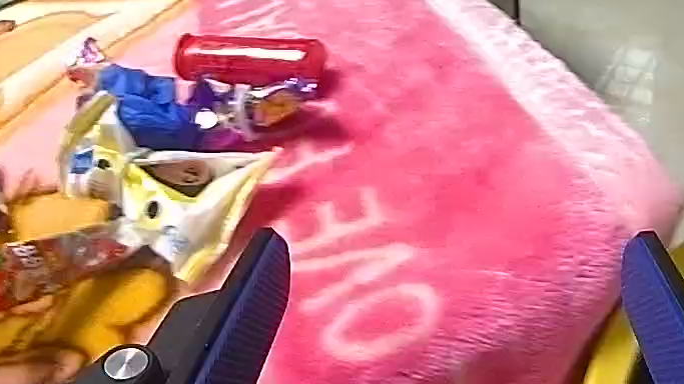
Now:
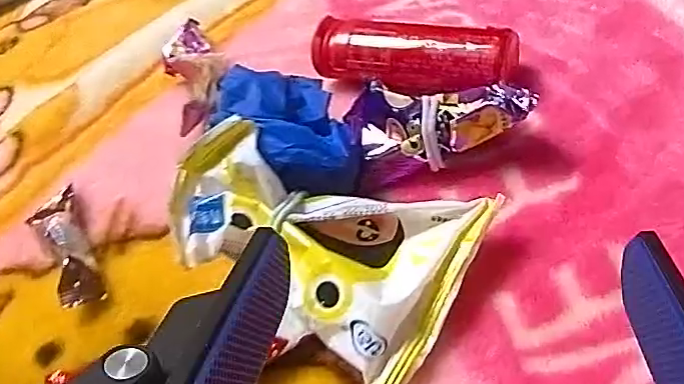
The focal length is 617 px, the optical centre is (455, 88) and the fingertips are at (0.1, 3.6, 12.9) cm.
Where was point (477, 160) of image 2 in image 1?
[281, 134]
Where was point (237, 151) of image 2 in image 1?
[104, 117]
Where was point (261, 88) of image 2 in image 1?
[127, 78]
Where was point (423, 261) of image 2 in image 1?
[219, 192]
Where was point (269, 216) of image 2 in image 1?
[121, 160]
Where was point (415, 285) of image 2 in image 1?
[210, 206]
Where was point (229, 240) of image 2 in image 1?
[95, 178]
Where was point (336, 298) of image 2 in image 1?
[158, 211]
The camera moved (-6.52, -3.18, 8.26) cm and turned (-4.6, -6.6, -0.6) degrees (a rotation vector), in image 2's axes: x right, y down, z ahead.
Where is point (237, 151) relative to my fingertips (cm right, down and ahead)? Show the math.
Match in image 1: (104, 117)
Lens distortion: large, but it has little effect on this depth
Corrected for the turn = (104, 117) rotated by (4.6, 6.6, 0.6) degrees = (193, 64)
Disparity in y = 64 - 151 = -87 px
Pixels from centre = 64 - 88 = -24 px
Depth = (focal length × move down - pixels from centre × move ahead) / disparity = (617 × (-3.18) - (-24) × 8.26) / (-87) = (-1962.06 - (-198.24)) / (-87) = -1763.82 / (-87) = 20.3 cm
Right of the camera ≈ -7.5 cm
Down from the camera ≈ 2.2 cm
From the fingertips = (right, down, depth) - fingertips = (-7.5, 2.2, 20.3) - (0.1, 3.6, 12.9) = (-7.6, -1.4, 7.4) cm
Between the fingers? no
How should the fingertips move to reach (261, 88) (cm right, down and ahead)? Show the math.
Match in image 1: (127, 78)
Lens distortion: large, but it has little effect on this depth
Corrected for the turn = (127, 78) rotated by (4.6, 6.6, 0.6) degrees = (212, 27)
Disparity in y = 27 - 88 = -61 px
Pixels from centre = 27 - 88 = -61 px
Depth = (focal length × move down - pixels from centre × move ahead) / disparity = (617 × (-3.18) - (-61) × 8.26) / (-61) = (-1962.06 - (-503.86)) / (-61) = -1458.2 / (-61) = 23.9 cm
Right of the camera ≈ -7.8 cm
Down from the camera ≈ 0.0 cm
From the fingertips = (right, down, depth) - fingertips = (-7.8, 0.0, 23.9) - (0.1, 3.6, 12.9) = (-7.9, -3.6, 11.0) cm
Between the fingers? no
